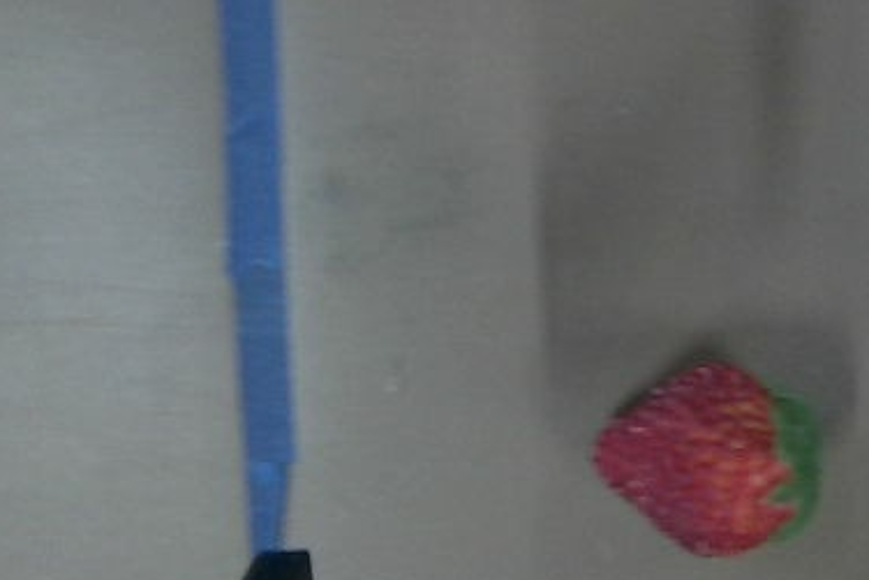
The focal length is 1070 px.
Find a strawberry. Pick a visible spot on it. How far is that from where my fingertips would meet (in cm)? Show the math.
Where the fingertips would meet: at (630, 574), depth ~ 16.0 cm
Strawberry: at (712, 456), depth ~ 17.7 cm
Forward = object depth - fingertip depth = 17.7 - 16.0 = 1.7 cm
Right of the fingertips ~ 1.5 cm
Down from the fingertips ~ -1.3 cm
Straight-line distance = sqrt(forward**2 + right**2 + down**2) = sqrt(1.7**2 + 1.5**2 + (-1.3)**2) = 2.6 cm
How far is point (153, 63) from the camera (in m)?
0.186
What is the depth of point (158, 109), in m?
0.188
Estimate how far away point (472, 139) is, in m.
0.189
